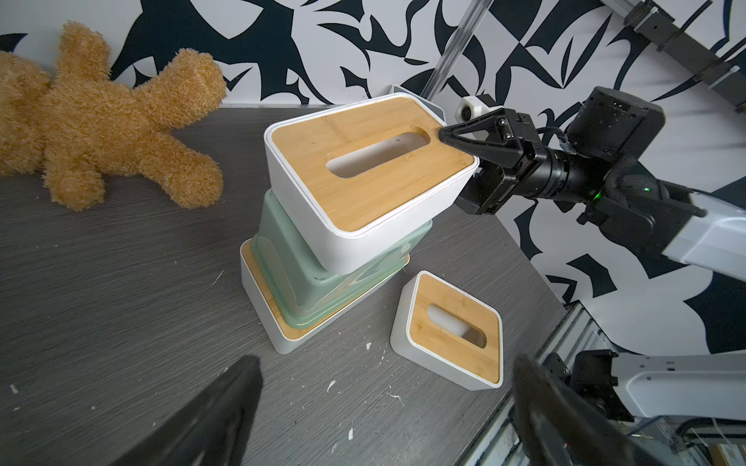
**Question:** what depth is the green box at (312, 292) at
Report lengths in cm.
**Answer:** 23.4

**Question:** What side-to-side motion aligns the claw with the top box at (366, 173) (cm)? Positive means right.
**Answer:** -1.2

**Question:** The top box at (366, 173): still ahead of the fingertips after they advance 30 centimeters in the direction they face?
**Answer:** No

**Question:** Need the left-right offset of the green box at (312, 292) wrt the fingertips. Report lengths in cm. Positive means right.
**Answer:** -6.1

